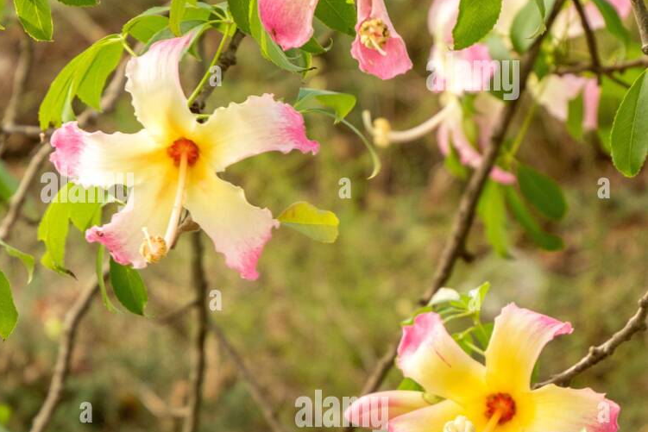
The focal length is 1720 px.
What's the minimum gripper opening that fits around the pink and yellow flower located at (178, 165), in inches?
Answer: 4.6
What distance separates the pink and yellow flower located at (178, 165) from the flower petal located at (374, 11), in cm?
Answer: 12.2
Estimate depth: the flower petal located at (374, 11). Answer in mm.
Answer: 716
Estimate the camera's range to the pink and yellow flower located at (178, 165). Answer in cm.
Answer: 78.7
